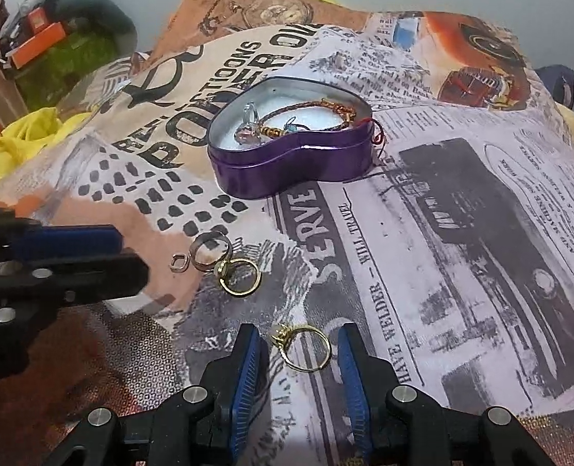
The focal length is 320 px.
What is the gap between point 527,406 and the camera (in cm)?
7.8

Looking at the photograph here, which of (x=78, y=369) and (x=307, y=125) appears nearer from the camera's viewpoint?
(x=78, y=369)

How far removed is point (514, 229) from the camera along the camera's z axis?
137 mm

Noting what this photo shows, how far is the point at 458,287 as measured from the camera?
12.0 cm

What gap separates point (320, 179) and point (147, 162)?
0.397 feet

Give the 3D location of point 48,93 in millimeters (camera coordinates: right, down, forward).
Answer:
(-1182, -722, 1143)

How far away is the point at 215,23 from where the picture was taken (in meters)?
0.474

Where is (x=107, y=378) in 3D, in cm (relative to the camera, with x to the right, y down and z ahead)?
(-7.5, 5.9, 10.7)

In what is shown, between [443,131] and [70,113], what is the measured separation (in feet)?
3.458

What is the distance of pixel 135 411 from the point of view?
99 mm

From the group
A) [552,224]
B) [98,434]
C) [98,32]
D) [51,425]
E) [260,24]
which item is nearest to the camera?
[98,434]

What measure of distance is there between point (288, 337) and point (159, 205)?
112mm

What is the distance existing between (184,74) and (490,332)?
328 mm

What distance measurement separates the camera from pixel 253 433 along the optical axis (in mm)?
92

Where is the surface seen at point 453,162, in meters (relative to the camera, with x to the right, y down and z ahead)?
(0.104, -0.046, 0.178)

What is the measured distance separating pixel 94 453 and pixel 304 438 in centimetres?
6.8

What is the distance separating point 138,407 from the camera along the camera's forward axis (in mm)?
100

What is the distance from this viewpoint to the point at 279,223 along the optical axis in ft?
0.532

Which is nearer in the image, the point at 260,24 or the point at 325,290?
the point at 325,290

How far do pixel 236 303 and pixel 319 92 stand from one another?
0.514 feet

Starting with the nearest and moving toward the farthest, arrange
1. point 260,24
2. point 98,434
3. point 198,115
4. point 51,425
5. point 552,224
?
1. point 98,434
2. point 51,425
3. point 552,224
4. point 198,115
5. point 260,24

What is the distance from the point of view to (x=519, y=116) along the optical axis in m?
0.230

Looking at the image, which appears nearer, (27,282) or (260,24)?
(27,282)
